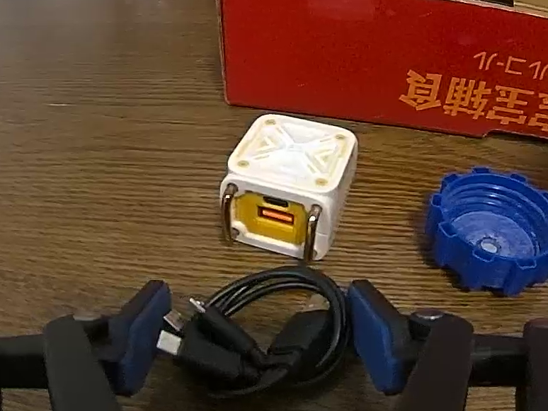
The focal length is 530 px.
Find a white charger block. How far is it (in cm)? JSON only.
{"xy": [284, 189], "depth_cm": 17.2}
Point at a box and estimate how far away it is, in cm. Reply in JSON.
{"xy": [509, 55], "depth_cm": 21.5}
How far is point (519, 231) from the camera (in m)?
0.181
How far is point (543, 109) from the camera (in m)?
0.227
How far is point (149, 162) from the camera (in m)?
0.236
